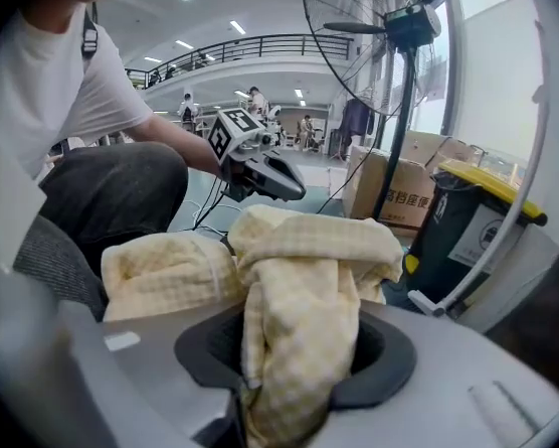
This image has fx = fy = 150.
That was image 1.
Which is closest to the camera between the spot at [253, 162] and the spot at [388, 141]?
the spot at [253, 162]
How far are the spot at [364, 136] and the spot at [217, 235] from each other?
about 294.8 centimeters
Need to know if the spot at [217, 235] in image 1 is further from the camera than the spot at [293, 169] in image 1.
yes
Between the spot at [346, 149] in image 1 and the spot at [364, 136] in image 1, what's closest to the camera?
the spot at [364, 136] in image 1
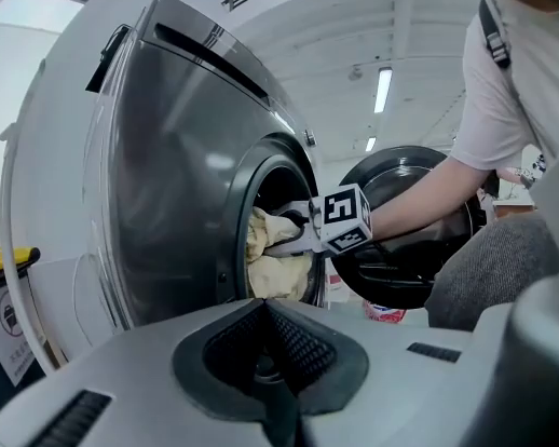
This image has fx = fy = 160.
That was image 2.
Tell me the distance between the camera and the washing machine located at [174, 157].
about 10.6 centimeters
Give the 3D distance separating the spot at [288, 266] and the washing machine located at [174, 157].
about 23.5 centimeters
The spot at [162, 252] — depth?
about 9.8 centimeters
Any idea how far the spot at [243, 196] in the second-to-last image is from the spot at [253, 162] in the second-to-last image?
about 8.6 centimeters
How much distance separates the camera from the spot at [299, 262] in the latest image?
about 29.2 centimeters
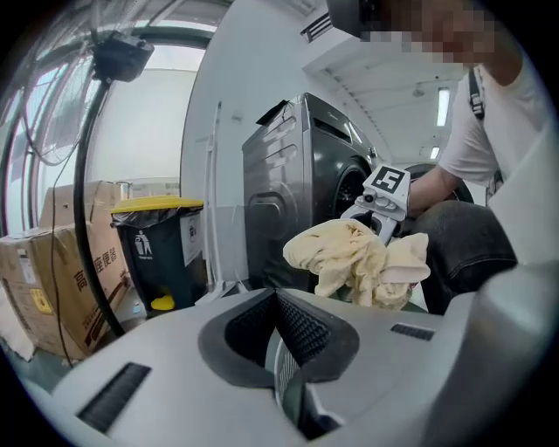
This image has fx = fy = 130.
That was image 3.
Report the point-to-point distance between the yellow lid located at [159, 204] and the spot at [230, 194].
about 53.5 centimeters
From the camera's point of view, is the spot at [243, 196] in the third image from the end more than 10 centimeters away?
yes
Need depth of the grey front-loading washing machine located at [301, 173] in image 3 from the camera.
about 35.6 centimeters
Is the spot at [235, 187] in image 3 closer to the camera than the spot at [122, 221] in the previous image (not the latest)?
no
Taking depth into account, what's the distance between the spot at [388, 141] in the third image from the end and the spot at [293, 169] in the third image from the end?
about 251.1 centimeters
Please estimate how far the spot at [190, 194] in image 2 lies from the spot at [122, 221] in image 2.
about 5.5 centimeters
